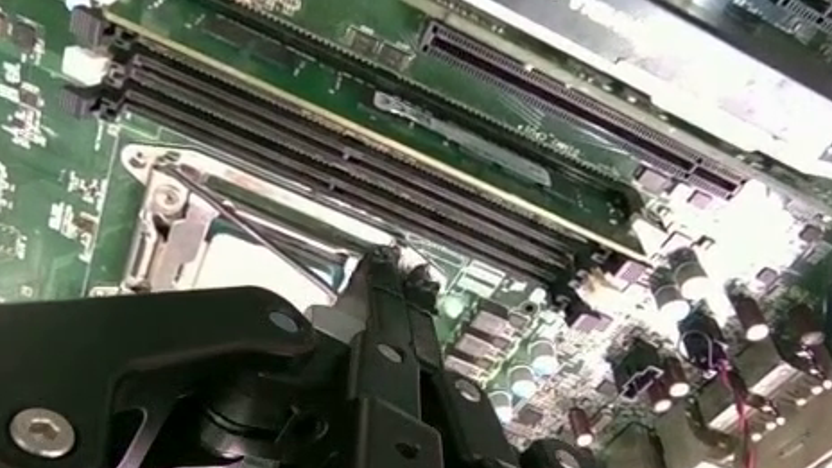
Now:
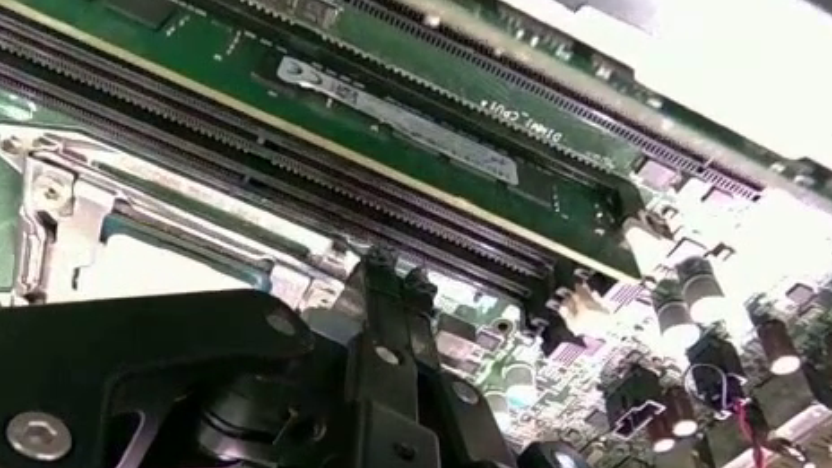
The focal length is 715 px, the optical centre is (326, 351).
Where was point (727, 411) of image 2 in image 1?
[713, 370]
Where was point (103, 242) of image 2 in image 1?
[207, 241]
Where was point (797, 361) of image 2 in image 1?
[766, 329]
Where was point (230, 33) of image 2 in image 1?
[334, 73]
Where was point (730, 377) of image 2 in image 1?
[715, 343]
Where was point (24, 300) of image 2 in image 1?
[131, 291]
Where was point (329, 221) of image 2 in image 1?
[393, 221]
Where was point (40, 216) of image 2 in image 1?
[154, 220]
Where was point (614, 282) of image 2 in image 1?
[624, 261]
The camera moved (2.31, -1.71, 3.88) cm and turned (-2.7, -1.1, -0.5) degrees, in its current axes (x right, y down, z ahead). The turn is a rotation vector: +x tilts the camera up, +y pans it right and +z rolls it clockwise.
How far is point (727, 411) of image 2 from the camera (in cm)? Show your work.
Match in image 1: (713, 370)
Lens distortion: small
Corrected for the turn = (713, 370) rotated by (2.7, 1.1, 0.5) degrees = (731, 340)
Shift in y = 340 - 411 = -71 px
Pixels from centre = 340 - 351 = -11 px
Depth = (focal length · move down - pixels from centre · move ahead) / shift = (715 · (-1.71) - (-11) · 3.88) / (-71) = (-1222.65 - (-42.68)) / (-71) = -1179.97 / (-71) = 16.6 cm
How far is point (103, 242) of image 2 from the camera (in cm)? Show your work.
Match in image 1: (207, 241)
Lens distortion: small
Corrected for the turn = (207, 241) rotated by (2.7, 1.1, 0.5) degrees = (221, 206)
Shift in x = 221 - 103 = 118 px
Pixels from centre = 221 - 326 = -105 px
Depth = (focal length · move right - pixels from centre · move ahead) / shift = (715 · 2.31 - (-105) · 3.88) / 118 = (1651.65 - (-407.4)) / 118 = 2059.05 / 118 = 17.4 cm
